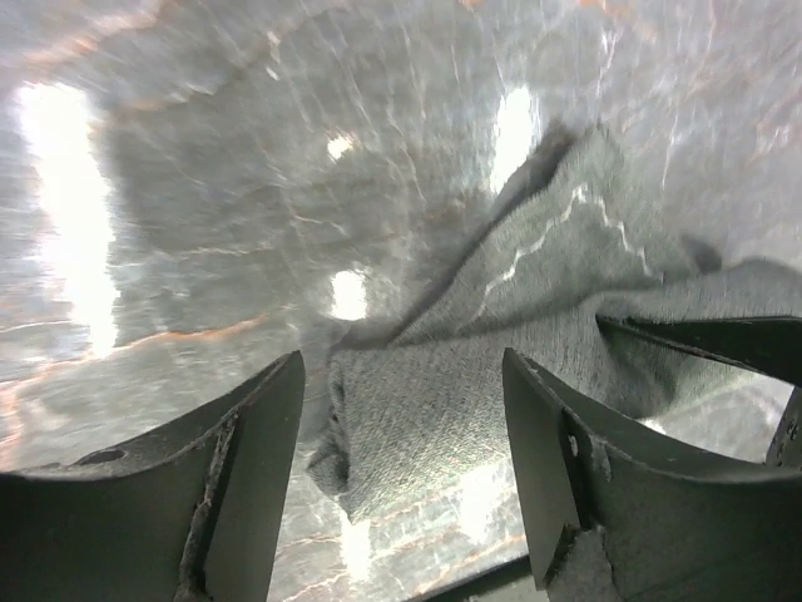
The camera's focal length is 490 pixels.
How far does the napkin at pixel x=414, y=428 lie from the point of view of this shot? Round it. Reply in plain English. The depth at the napkin at pixel x=414, y=428 is 18 cm.
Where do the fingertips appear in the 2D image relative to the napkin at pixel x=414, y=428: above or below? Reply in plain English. The fingertips appear above the napkin at pixel x=414, y=428 in the 2D image.
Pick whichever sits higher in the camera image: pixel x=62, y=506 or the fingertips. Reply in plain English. In the camera image, the fingertips appear higher than pixel x=62, y=506.
